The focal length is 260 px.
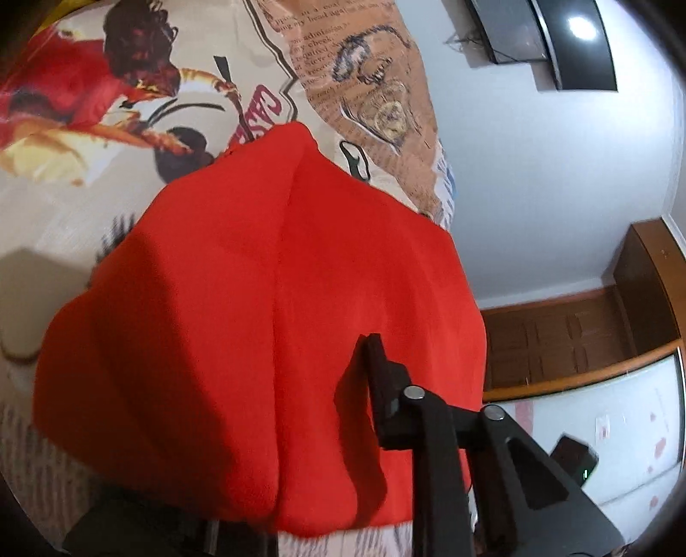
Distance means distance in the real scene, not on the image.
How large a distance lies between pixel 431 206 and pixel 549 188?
4.681ft

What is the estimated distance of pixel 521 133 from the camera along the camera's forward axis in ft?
3.20

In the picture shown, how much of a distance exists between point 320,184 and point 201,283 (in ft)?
0.32

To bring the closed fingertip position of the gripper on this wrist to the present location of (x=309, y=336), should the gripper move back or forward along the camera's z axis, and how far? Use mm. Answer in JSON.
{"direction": "back", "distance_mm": 30}

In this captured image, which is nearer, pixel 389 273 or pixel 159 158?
pixel 159 158

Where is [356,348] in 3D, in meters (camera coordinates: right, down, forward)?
(0.006, 0.032, 0.113)

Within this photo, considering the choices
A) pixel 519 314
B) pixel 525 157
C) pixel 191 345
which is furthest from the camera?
pixel 519 314

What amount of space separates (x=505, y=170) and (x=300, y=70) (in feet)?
4.59

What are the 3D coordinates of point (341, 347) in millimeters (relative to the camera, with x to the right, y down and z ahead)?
(-1, 30, 109)

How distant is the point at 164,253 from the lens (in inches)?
2.66

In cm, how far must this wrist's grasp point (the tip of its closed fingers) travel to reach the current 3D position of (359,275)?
3.6

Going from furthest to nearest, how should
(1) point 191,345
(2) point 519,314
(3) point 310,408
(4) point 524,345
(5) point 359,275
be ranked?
(2) point 519,314 → (4) point 524,345 → (5) point 359,275 → (3) point 310,408 → (1) point 191,345

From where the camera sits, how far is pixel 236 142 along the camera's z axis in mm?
157

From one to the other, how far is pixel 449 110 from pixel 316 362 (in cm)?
135.3

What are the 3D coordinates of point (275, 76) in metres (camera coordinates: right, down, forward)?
(-0.067, -0.198, 0.198)

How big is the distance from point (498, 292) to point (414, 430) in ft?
7.74

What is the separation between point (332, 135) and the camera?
0.887 feet

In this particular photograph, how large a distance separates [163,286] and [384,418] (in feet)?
0.25

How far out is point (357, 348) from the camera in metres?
0.11

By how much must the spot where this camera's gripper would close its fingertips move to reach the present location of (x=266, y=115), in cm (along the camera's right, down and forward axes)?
(-6.7, -17.6, 6.2)

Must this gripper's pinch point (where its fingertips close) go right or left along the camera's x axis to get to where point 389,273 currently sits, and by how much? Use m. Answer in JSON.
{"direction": "right", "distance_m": 0.026}

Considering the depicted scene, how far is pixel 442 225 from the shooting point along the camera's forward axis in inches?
16.24

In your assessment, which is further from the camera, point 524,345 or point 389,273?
point 524,345

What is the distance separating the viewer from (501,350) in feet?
5.84

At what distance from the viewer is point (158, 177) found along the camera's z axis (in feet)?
0.30

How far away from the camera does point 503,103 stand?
0.89 metres
